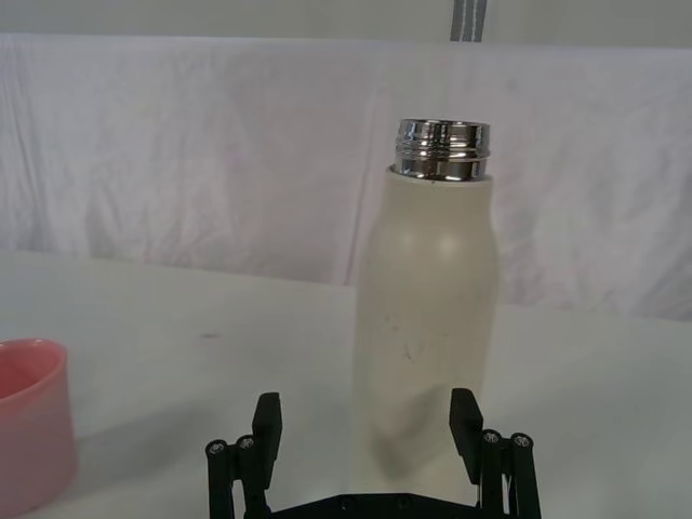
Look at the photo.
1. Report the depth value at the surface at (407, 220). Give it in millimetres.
182 mm
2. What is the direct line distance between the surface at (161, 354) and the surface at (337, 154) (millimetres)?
331 mm
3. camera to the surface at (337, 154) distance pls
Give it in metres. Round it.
0.57 m
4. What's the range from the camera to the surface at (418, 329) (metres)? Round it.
0.19 m
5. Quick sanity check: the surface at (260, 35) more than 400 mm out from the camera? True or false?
true
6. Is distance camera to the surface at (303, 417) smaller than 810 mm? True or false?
true
